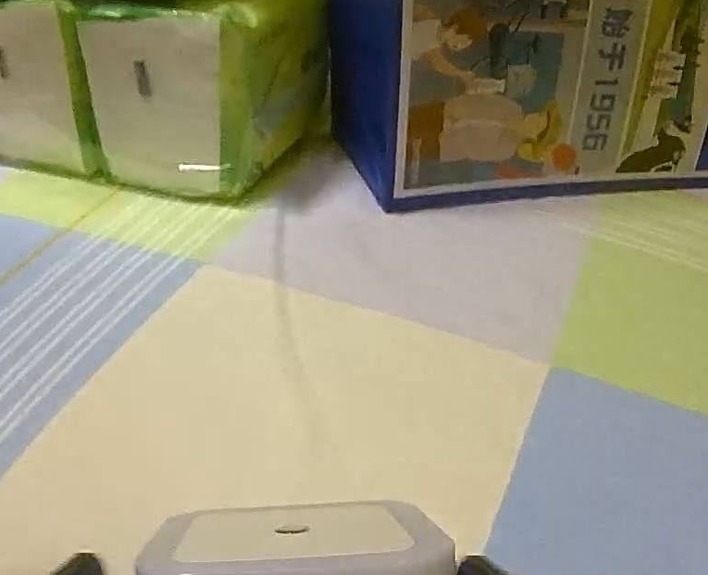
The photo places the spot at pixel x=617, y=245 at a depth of 12.3 inches.
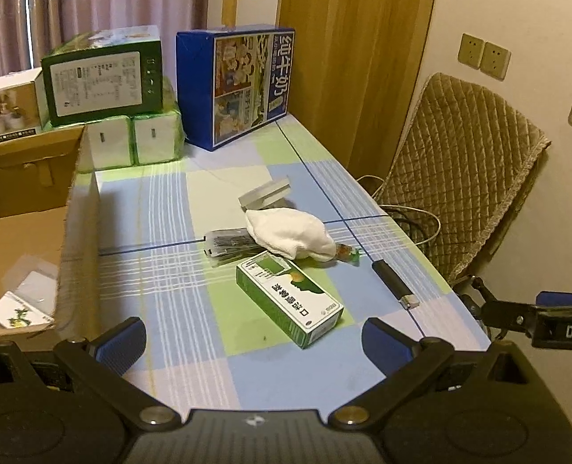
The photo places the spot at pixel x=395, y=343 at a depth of 4.1 inches.
